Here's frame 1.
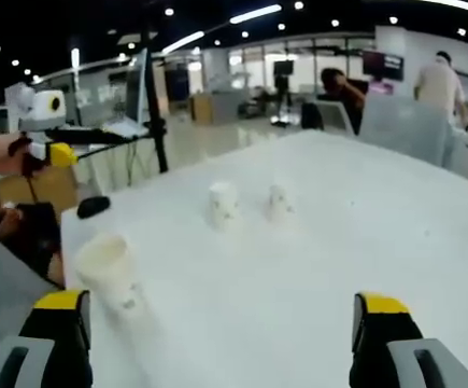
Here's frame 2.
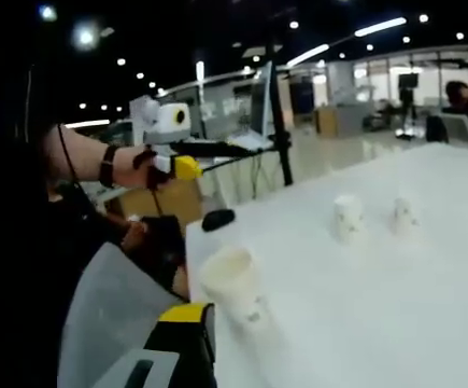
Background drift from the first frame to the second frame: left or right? right
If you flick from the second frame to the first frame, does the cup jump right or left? left
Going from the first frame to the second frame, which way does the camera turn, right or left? left
